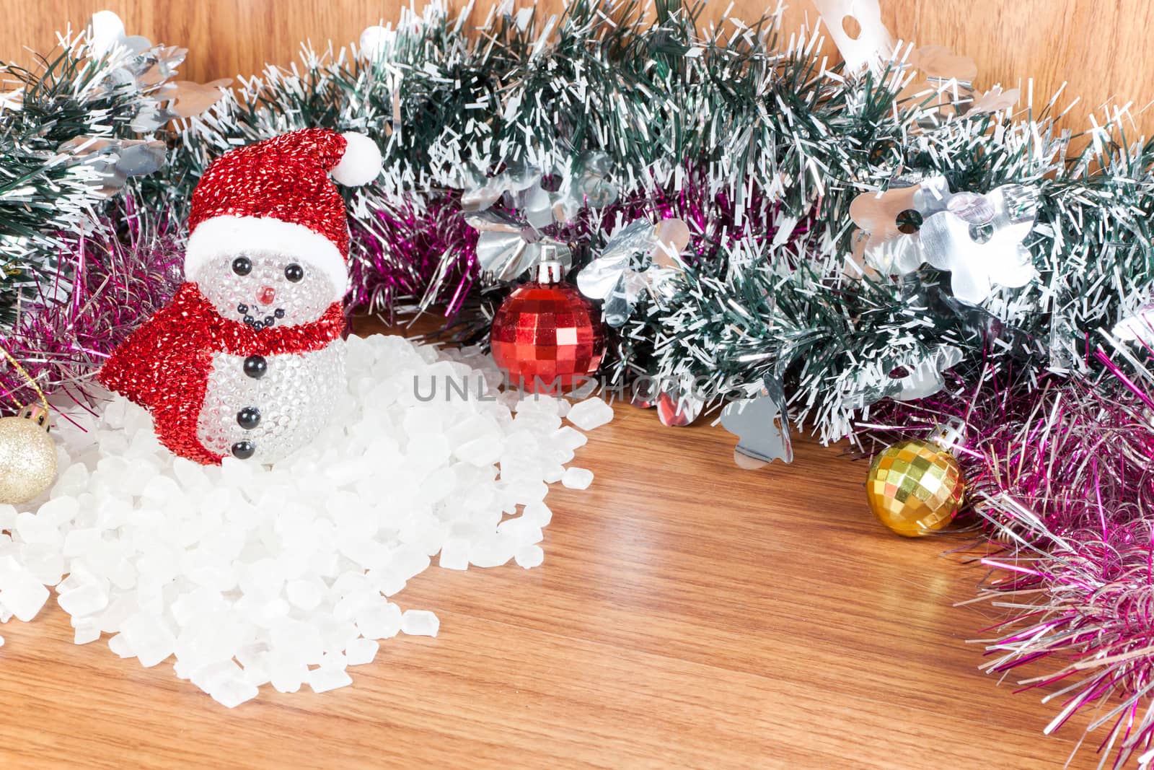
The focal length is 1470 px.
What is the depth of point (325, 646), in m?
0.358
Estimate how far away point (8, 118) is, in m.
0.439
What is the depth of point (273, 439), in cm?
39.7
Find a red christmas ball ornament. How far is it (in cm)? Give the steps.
Location: (547, 334)
Edges: (545, 392), (549, 261)
Apparent size = √((549 - 545)² + (392 - 261)²) = 131 px
Actual size ≈ 4.2 cm
Depth = focal length × actual size / apparent size = 1470 × 4.2 / 131 = 47.1 cm
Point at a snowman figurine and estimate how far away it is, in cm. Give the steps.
Location: (254, 304)
Edges: (196, 461), (319, 128)
Apparent size = √((319 - 196)² + (461 - 128)²) = 355 px
Actual size ≈ 9.5 cm
Depth = focal length × actual size / apparent size = 1470 × 9.5 / 355 = 39.3 cm
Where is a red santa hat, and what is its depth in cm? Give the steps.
Location: (282, 200)
Edges: (190, 234), (379, 165)
Apparent size = √((379 - 190)² + (234 - 165)²) = 201 px
Actual size ≈ 5.4 cm
Depth = focal length × actual size / apparent size = 1470 × 5.4 / 201 = 39.5 cm
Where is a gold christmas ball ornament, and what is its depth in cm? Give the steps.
Location: (915, 487)
Edges: (869, 504), (961, 470)
Apparent size = √((961 - 869)² + (504 - 470)²) = 98 px
Actual size ≈ 2.6 cm
Depth = focal length × actual size / apparent size = 1470 × 2.6 / 98 = 39.0 cm
